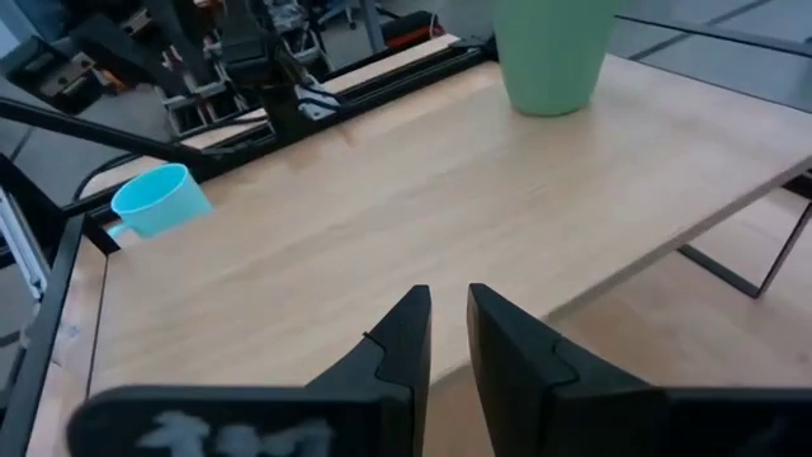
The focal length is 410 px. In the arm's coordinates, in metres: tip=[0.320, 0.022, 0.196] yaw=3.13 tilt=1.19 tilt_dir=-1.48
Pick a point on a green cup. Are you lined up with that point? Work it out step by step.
Green cup: at (551, 32)
Going straight down, the gripper lands at: (478, 405)
Error right in the image ≈ 0.072 m
Error up in the image ≈ 0.181 m
Image right, in the arm's axes = (cos(yaw), sin(yaw)) = (cos(3.13), sin(3.13)) = (-1.000, 0.012)
Image up, in the arm's axes = (-sin(yaw), cos(yaw)) = (-0.012, -1.000)
Move = error right × image right + error up × image up = 0.072 × (-1.000, 0.012) + 0.181 × (-0.012, -1.000) = (-0.074, -0.180) m
New position = tip + move = (0.320, 0.022) + (-0.074, -0.180) = (0.246, -0.158) m
Length of the move = √((-0.074)² + (-0.180)²) = 0.195 m
Lined up (within 0.02 m)? 0.195 ≥ 0.02, so no
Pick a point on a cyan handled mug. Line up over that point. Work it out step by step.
Cyan handled mug: at (179, 203)
Going straight down, the gripper lands at: (478, 405)
Error right in the image ≈ -0.296 m
Error up in the image ≈ 0.275 m
Image right, in the arm's axes = (cos(yaw), sin(yaw)) = (cos(3.13), sin(3.13)) = (-1.000, 0.012)
Image up, in the arm's axes = (-sin(yaw), cos(yaw)) = (-0.012, -1.000)
Move = error right × image right + error up × image up = -0.296 × (-1.000, 0.012) + 0.275 × (-0.012, -1.000) = (0.293, -0.279) m
New position = tip + move = (0.320, 0.022) + (0.293, -0.279) = (0.613, -0.257) m
Length of the move = √(0.293² + (-0.279)²) = 0.405 m
Lined up before moving (within 0.02 m)? 0.405 ≥ 0.02, so no
